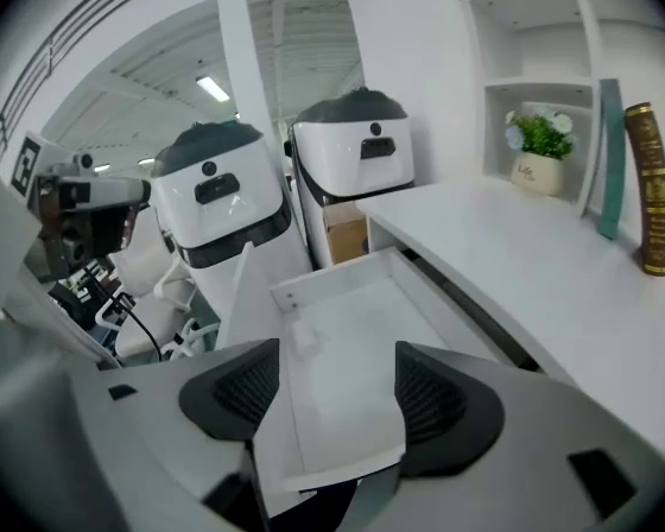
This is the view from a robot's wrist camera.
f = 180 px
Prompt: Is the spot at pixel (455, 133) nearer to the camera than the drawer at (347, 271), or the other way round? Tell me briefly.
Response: the drawer at (347, 271)

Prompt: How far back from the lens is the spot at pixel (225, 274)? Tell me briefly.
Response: I'd say 696 mm.

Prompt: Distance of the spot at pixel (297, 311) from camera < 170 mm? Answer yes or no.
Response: No.

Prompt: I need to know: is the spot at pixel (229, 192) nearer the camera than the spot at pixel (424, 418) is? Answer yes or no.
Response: No.

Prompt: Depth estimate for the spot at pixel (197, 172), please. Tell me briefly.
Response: About 501 mm.

